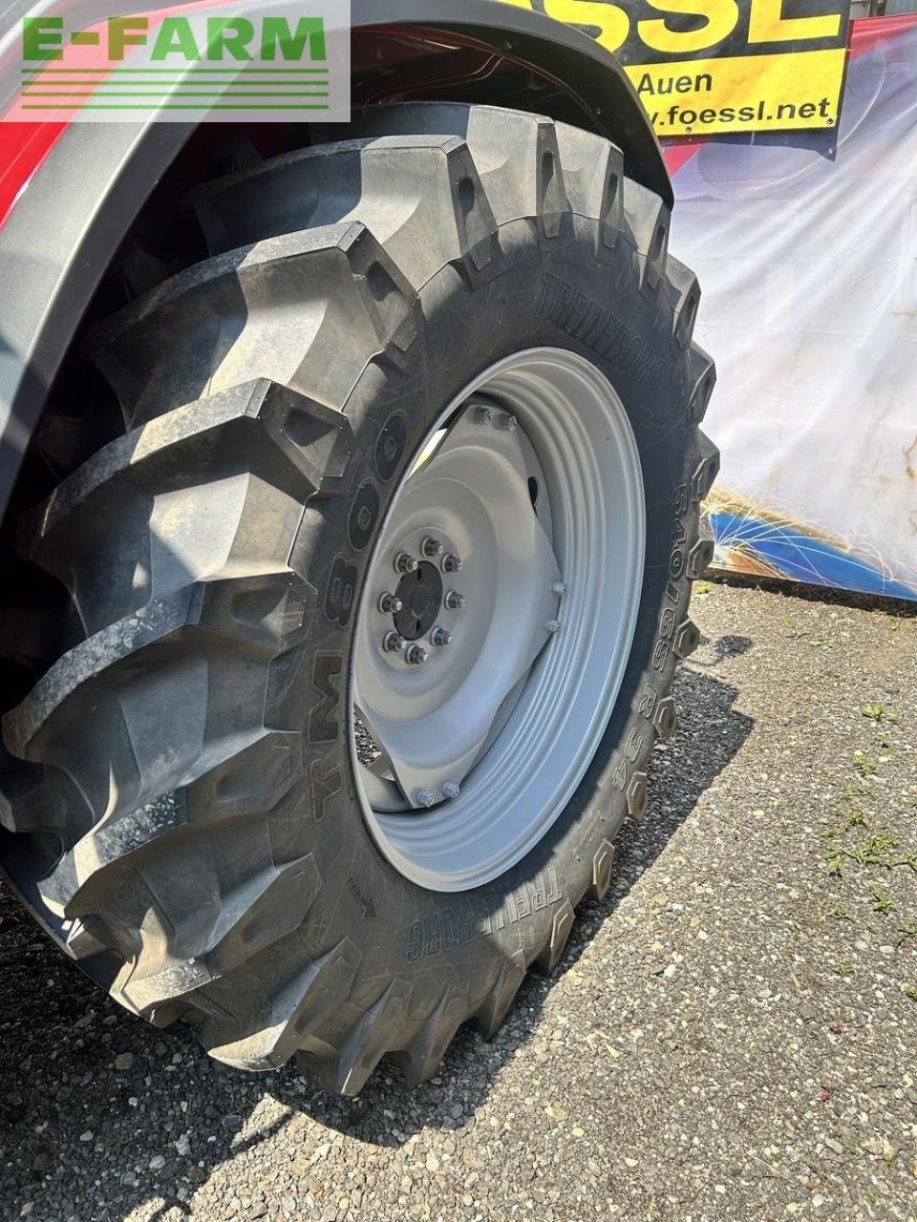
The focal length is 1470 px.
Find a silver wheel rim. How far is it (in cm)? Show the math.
Location: (512, 623)
Opposite edges: (432, 887), (560, 348)
Size in the image = √((560 - 432)² + (887 - 348)²) = 554 px
Actual size ≈ 99.7 cm
Depth = focal length · actual size / size in the image = 1470 · 99.7 / 554 = 264.5 cm
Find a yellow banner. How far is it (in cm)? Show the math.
Location: (742, 93)
Opposite edges: (640, 98), (838, 88)
Size in the image = √((838 - 640)² + (98 - 88)²) = 198 px
Actual size ≈ 53.4 cm
Depth = focal length · actual size / size in the image = 1470 · 53.4 / 198 = 396.5 cm
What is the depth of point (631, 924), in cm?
268.3
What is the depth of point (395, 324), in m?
1.916
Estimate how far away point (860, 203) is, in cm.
390.7
